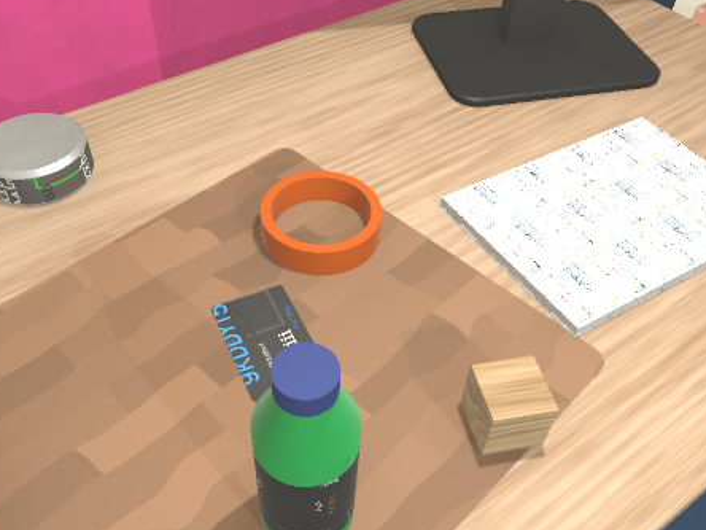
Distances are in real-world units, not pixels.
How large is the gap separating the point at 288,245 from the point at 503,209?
177mm

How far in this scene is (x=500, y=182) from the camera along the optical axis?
1.944 ft

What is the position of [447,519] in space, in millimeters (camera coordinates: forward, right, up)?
(401, 53, -143)

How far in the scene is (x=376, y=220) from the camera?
0.535 metres

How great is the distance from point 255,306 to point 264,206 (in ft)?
0.272

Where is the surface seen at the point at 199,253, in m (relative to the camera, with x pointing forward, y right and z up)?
(0.537, -0.115, 0.008)

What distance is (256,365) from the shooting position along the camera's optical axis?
1.534 feet

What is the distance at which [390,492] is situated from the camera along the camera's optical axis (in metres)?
0.411

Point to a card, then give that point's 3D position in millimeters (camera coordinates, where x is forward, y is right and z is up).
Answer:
(259,333), at (486, -63, -47)

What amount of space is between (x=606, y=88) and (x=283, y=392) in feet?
1.774

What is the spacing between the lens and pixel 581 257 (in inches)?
21.10

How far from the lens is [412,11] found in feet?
2.661

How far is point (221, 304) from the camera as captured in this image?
50.2 centimetres

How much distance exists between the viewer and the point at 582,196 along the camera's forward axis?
0.584m

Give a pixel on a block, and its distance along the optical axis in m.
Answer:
(508, 405), 0.409 m
